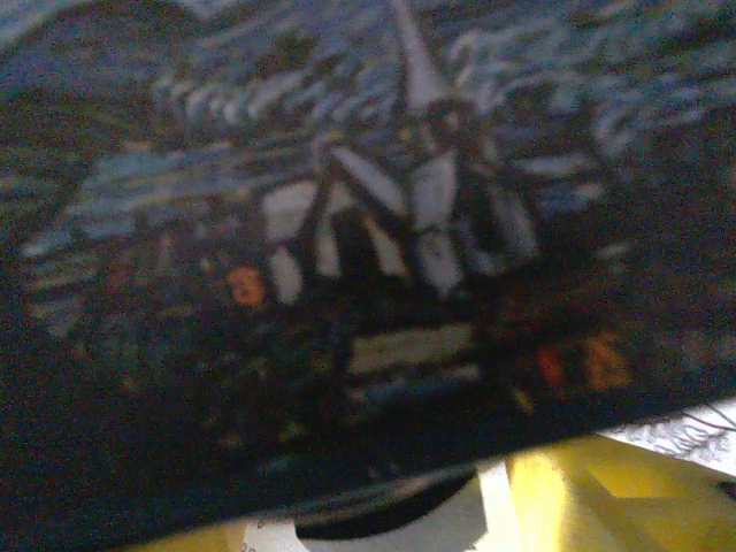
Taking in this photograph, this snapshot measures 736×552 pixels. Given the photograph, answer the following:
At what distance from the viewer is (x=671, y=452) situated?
99mm

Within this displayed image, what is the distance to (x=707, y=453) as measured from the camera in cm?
9.8

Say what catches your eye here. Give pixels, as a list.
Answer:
- tin lid (380,231)

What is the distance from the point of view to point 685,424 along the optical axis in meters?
0.099
